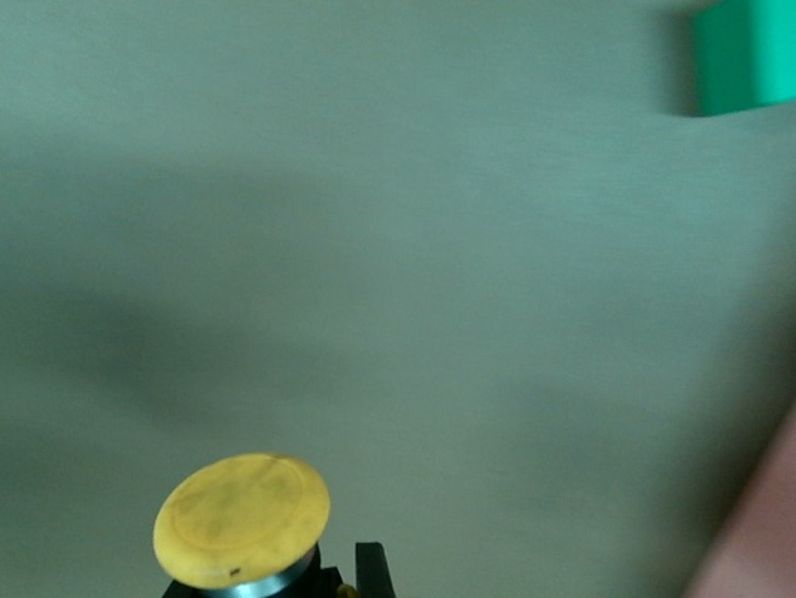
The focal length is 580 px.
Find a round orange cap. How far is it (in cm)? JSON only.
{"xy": [242, 521], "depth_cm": 12.5}
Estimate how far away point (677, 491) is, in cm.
35.7
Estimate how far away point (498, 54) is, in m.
0.290
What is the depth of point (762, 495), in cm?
33.7
